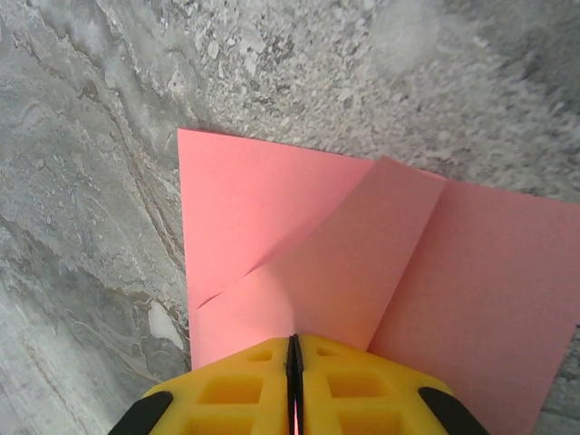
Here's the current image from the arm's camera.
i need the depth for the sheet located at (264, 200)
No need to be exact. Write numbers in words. Eighty-eight millimetres
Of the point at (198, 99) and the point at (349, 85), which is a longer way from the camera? The point at (198, 99)
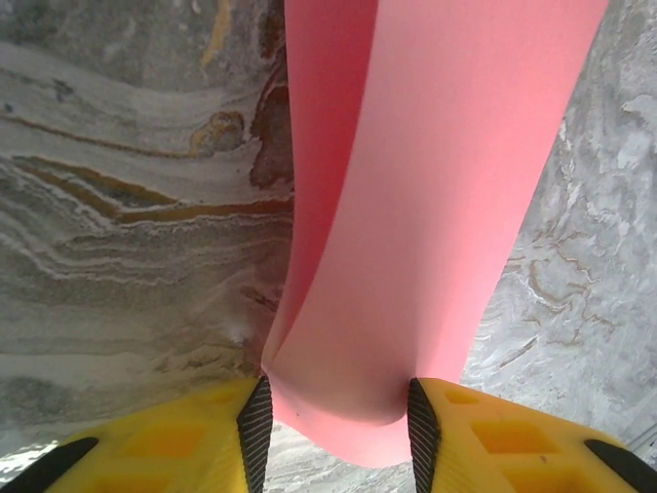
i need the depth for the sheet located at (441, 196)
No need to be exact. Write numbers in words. Ninety-nine millimetres
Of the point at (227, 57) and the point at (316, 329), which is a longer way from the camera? The point at (316, 329)
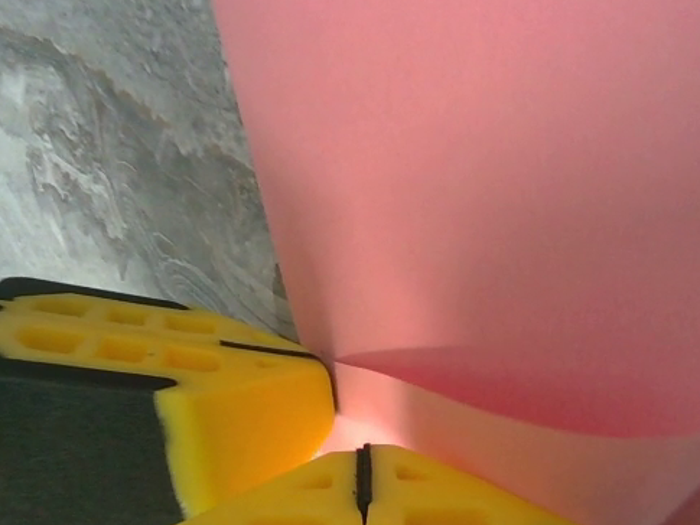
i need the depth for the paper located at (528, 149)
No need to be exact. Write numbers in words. Seventy-four millimetres
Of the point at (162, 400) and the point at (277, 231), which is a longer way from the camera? The point at (277, 231)
